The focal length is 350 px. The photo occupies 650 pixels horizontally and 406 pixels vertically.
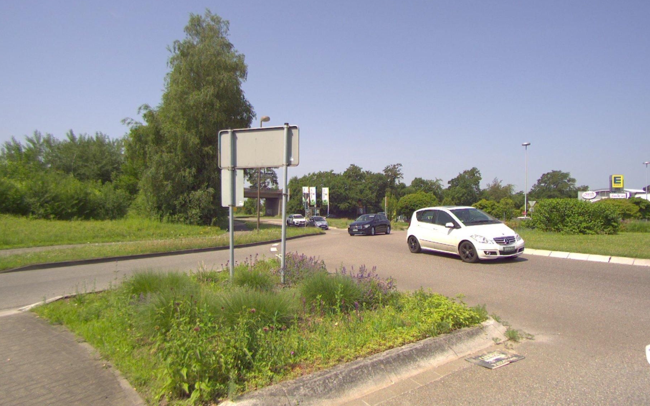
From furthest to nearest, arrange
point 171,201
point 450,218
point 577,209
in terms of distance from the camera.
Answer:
point 171,201
point 577,209
point 450,218

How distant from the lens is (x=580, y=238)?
45.0 feet

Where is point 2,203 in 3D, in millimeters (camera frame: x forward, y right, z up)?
(21291, -19654, -48)

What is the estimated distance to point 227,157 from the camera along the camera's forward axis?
7.14 m

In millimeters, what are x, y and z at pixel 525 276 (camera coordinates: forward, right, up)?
(7606, 4283, -1517)

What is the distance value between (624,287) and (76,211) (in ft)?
97.7

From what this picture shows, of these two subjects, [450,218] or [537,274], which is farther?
[450,218]

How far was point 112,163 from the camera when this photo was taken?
65043mm

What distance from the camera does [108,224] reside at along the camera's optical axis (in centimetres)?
2210

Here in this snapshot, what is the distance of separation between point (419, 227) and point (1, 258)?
41.5 ft

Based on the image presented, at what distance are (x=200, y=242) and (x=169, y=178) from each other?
17.4 meters

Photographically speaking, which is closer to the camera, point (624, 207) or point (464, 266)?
point (464, 266)

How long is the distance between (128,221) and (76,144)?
5091cm

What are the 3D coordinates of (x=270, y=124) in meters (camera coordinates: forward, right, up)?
(6.95, -1.07, 1.48)

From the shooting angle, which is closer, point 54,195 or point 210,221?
point 54,195

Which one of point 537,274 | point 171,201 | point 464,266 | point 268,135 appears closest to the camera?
point 268,135

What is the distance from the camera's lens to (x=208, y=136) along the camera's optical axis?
32.0 m

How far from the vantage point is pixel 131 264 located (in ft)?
31.3

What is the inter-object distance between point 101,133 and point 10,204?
50.5m

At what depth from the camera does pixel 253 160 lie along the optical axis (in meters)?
7.06

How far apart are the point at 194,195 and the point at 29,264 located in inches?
832

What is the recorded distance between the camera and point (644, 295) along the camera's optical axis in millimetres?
5997

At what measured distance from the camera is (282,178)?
6.80 meters
